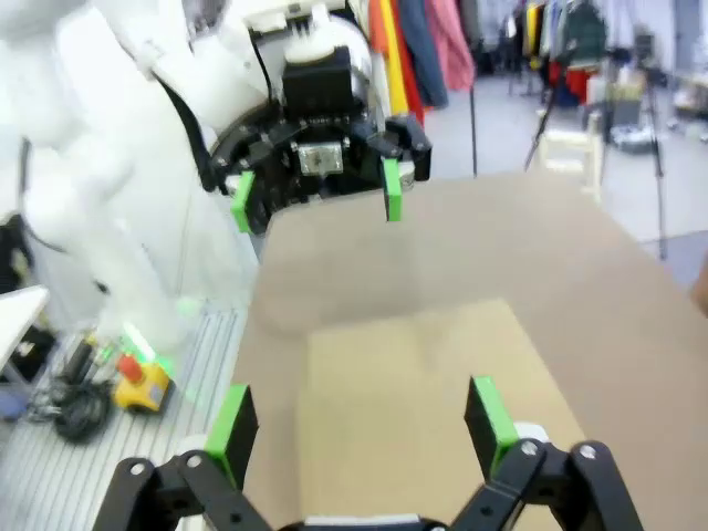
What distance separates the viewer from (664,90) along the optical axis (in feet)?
11.719

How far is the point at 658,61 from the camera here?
3.291 metres

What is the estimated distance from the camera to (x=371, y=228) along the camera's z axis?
667 mm

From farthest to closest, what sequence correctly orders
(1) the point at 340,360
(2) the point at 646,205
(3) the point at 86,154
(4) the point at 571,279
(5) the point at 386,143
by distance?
(2) the point at 646,205
(3) the point at 86,154
(4) the point at 571,279
(1) the point at 340,360
(5) the point at 386,143

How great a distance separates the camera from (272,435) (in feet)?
1.231

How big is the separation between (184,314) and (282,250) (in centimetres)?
27.1

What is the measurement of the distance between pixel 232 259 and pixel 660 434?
1783 millimetres

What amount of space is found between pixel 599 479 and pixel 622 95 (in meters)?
3.913

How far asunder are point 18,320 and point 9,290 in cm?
100.2

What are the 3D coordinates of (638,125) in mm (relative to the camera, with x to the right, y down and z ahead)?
(2655, -1381, 2902)

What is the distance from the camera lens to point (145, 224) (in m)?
1.491

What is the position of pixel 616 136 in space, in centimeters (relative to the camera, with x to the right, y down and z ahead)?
(228.8, -119.4, 283.9)

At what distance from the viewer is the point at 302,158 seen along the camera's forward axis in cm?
28.2

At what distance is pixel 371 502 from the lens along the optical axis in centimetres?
21.6

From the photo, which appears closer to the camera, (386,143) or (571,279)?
(386,143)

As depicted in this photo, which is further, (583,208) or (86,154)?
(583,208)

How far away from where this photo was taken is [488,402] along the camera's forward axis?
0.422ft

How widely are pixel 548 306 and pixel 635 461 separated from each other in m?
0.220

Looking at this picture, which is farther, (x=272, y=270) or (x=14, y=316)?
(x=14, y=316)

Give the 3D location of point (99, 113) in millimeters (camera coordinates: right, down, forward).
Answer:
(-973, -609, 1226)

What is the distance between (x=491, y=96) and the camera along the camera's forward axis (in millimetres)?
4612

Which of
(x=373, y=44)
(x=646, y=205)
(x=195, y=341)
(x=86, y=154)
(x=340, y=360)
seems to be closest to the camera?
(x=340, y=360)

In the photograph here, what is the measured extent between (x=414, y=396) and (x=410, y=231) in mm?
390
